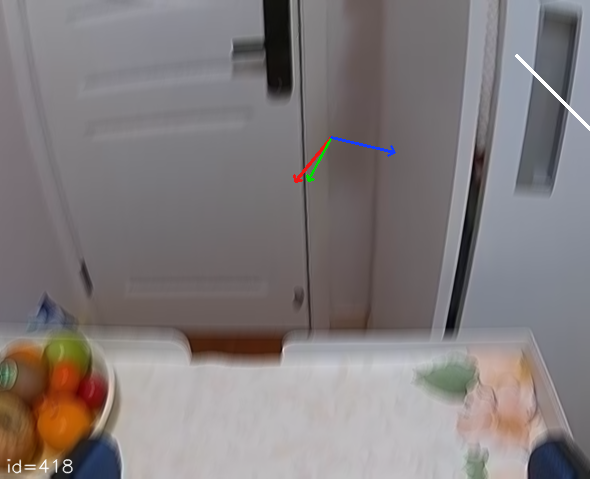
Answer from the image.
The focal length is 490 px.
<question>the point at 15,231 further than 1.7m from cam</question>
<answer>No</answer>
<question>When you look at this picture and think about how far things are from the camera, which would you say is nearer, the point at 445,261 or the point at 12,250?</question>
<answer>The point at 445,261</answer>
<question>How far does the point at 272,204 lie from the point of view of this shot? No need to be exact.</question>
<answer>1.4m</answer>
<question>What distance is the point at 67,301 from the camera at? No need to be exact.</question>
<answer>1.5m</answer>
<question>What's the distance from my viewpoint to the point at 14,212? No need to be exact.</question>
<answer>1.2m</answer>
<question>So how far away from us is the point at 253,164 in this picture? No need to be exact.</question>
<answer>1.3m</answer>
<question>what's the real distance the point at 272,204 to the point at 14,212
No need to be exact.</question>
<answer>0.8m</answer>
